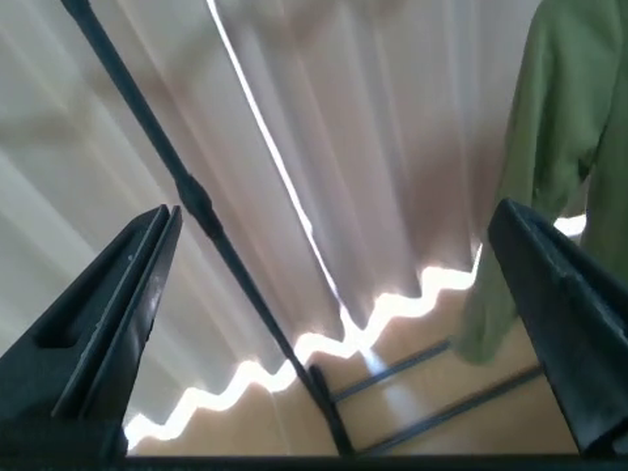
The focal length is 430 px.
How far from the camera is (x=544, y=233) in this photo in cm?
14.3

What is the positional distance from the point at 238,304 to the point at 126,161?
45.0cm

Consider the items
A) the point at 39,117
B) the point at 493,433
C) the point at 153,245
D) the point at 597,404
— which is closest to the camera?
the point at 597,404

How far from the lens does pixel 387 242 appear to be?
1104 millimetres

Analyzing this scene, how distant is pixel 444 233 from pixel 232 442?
2.643ft

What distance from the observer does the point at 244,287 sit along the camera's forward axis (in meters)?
0.670

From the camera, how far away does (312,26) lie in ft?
2.379

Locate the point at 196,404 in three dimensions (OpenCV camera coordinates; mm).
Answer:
(-351, 503, 1262)

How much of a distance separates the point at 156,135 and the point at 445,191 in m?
0.760

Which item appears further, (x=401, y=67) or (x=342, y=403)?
(x=342, y=403)

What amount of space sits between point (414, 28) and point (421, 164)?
0.301 meters

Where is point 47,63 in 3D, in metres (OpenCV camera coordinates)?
(-0.385, -0.249, 0.603)

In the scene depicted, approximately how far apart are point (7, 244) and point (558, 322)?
0.916m

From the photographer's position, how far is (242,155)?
31.68 inches

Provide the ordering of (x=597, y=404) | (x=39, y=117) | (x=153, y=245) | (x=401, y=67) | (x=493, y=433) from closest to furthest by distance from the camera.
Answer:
(x=597, y=404) → (x=153, y=245) → (x=39, y=117) → (x=401, y=67) → (x=493, y=433)

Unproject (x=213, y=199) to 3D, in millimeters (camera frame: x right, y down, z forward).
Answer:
(-210, -75, 885)

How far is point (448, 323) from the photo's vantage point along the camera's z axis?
47.58 inches

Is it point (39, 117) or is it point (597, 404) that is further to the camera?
point (39, 117)

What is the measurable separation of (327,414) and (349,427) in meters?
0.127

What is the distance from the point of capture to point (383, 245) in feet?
3.640

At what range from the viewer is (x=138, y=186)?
2.519ft

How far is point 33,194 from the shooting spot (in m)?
0.702

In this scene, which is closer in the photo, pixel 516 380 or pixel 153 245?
pixel 153 245
